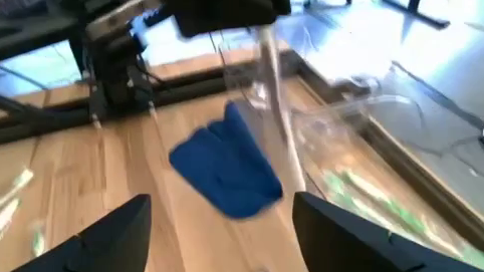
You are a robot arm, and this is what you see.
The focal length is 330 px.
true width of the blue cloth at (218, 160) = 112 millimeters.
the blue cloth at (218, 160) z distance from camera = 509 millimeters.
